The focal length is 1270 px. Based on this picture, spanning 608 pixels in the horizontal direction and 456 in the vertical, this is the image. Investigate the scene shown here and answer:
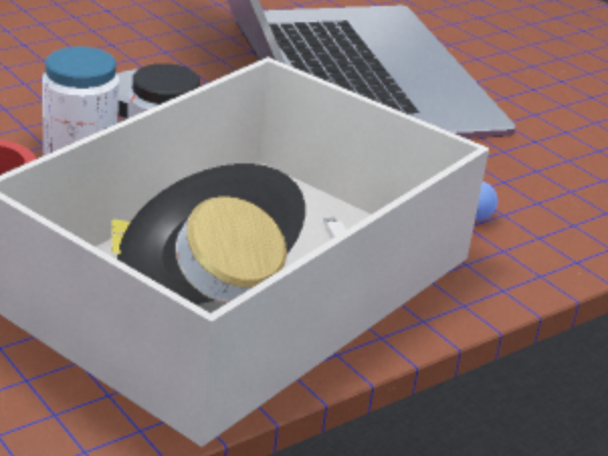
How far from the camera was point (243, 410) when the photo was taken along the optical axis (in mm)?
1002

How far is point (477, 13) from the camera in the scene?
177.0 centimetres

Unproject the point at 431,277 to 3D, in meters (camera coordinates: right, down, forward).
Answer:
(0.116, 0.046, 1.189)

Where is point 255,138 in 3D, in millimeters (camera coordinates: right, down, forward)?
(-51, -94, 1330)

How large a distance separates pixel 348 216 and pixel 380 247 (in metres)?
0.200

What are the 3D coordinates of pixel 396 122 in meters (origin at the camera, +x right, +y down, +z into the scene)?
(0.087, -0.101, 1.221)

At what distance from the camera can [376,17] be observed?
1697 mm

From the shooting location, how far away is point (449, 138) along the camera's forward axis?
1.190m

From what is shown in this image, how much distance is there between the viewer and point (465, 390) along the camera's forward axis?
7.395 feet

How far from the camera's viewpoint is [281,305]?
0.983 meters

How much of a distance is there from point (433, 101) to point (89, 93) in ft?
1.423

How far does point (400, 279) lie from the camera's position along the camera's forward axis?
3.733ft

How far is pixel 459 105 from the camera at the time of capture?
1492 mm

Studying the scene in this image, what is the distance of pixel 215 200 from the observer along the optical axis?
1.015 meters
